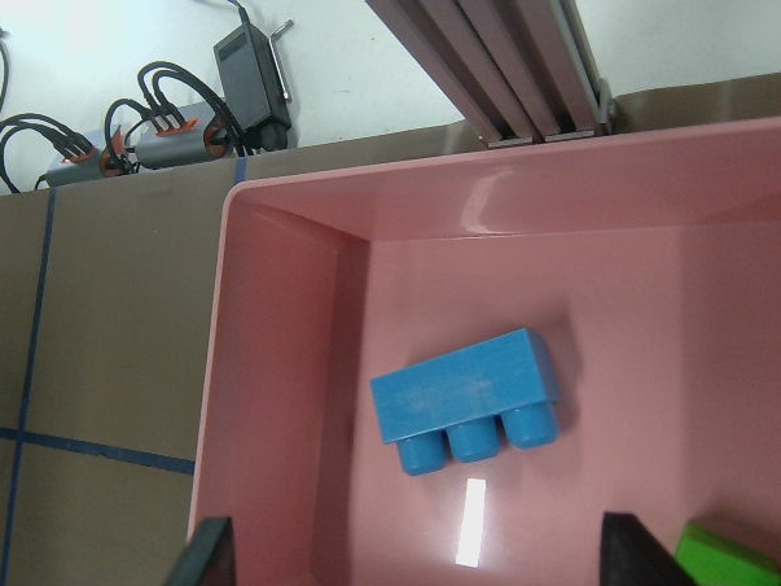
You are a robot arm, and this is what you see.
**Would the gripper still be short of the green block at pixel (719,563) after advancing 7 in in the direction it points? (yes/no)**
No.

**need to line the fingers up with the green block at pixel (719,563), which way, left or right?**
right

